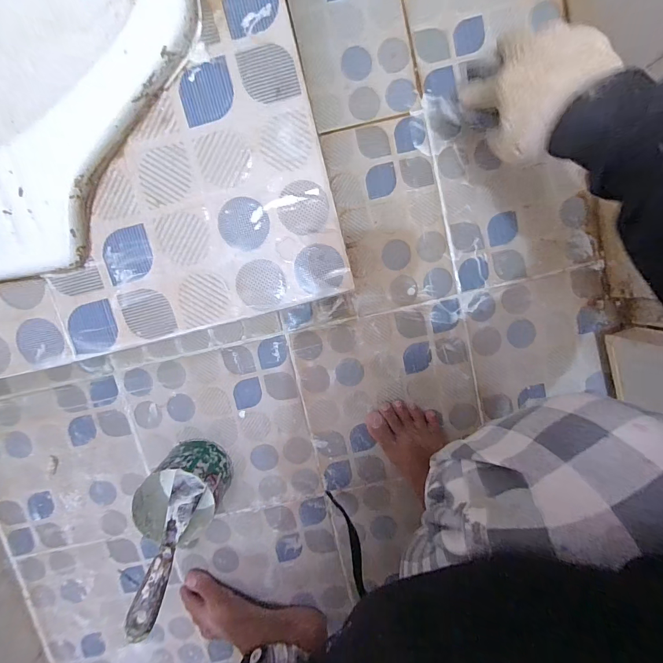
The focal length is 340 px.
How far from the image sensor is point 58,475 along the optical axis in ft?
1.739

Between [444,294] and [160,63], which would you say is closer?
[160,63]

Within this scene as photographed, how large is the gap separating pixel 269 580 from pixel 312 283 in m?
0.510

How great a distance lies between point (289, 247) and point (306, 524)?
44.0cm

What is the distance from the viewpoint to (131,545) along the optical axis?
54.1 cm

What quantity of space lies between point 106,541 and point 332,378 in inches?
17.66

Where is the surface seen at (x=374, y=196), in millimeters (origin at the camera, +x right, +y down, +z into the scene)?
(58, -183, 466)

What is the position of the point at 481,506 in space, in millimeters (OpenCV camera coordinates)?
(84, 98, 193)

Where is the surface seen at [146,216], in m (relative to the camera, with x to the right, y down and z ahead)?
(-0.147, -0.092, 0.273)

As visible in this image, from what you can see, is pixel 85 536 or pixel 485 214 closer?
pixel 485 214

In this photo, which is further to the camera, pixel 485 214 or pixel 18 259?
pixel 485 214

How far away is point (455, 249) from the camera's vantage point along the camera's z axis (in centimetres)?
47.3

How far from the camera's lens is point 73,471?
52.6 centimetres

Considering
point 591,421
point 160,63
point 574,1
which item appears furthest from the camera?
point 574,1

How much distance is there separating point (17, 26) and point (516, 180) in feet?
1.791

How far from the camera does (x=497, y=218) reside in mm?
467

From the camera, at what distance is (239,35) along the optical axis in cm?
25.5

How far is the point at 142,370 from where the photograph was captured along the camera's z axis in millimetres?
494

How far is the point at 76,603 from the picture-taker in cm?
55.5

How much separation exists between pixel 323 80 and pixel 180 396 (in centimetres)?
47.3

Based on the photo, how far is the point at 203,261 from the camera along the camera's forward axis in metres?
0.279

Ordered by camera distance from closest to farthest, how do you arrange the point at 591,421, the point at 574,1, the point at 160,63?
the point at 591,421 < the point at 160,63 < the point at 574,1

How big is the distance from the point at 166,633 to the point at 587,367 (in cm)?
77.7
